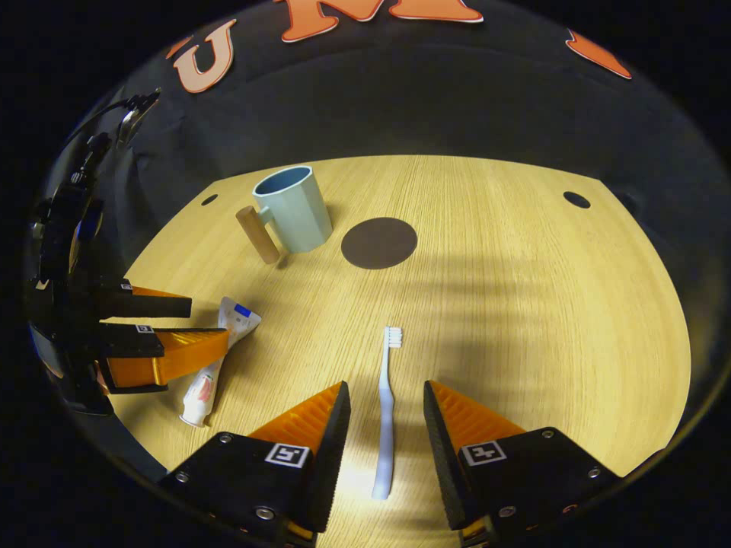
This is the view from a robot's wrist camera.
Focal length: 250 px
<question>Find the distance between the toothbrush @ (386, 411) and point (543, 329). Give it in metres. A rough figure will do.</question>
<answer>0.15</answer>
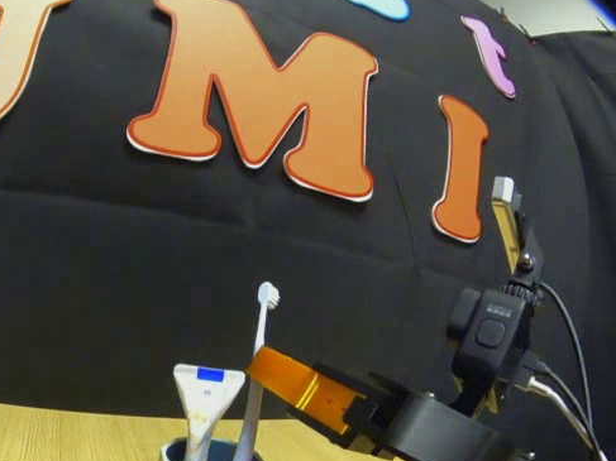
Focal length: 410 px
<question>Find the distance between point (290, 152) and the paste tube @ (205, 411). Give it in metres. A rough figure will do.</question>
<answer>0.45</answer>
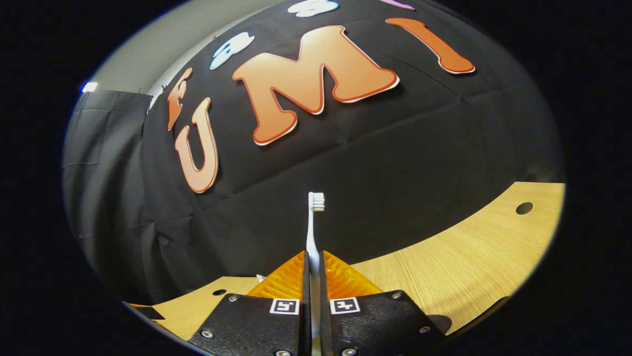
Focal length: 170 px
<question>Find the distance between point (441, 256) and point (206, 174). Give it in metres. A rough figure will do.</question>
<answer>0.63</answer>
